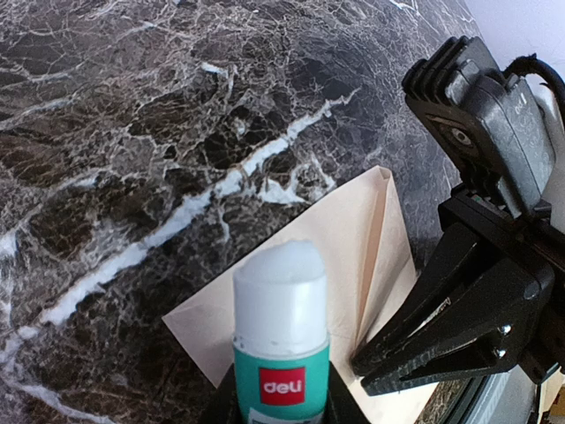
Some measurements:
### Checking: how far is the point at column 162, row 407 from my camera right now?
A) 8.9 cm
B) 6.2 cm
B

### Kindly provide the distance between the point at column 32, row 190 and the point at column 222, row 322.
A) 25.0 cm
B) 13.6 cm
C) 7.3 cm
C

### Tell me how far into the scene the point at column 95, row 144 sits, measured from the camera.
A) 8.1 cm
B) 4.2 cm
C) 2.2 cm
A

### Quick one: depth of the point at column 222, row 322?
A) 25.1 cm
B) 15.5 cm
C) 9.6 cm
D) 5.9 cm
C

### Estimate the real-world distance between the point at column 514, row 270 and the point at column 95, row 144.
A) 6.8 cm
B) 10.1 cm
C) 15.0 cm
C

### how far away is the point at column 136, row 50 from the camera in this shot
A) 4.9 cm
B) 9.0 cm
B

